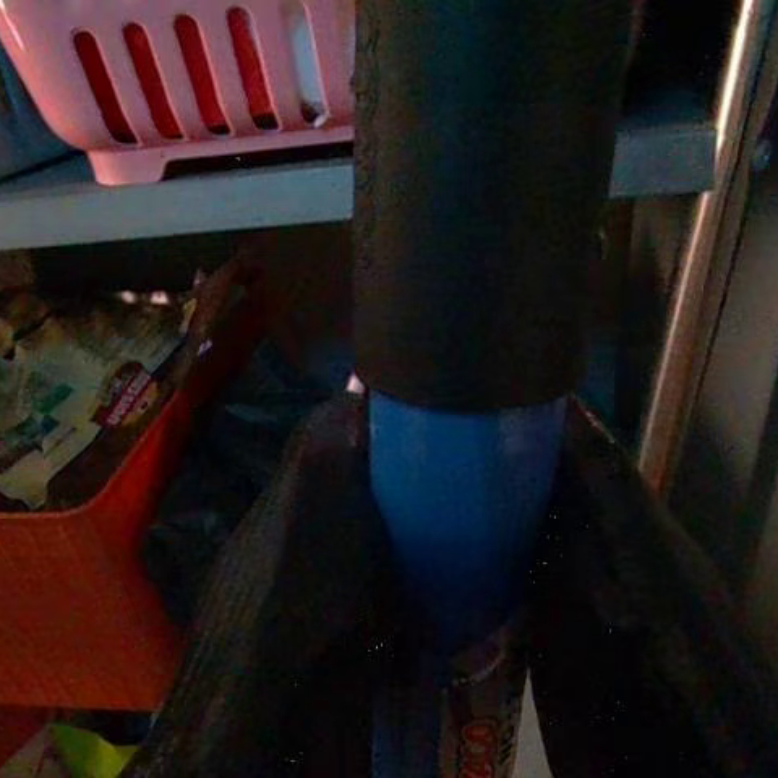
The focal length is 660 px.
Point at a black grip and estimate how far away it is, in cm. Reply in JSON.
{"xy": [487, 98], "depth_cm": 5.4}
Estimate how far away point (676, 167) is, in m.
0.24
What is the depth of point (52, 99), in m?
0.25
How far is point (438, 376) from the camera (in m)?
0.06
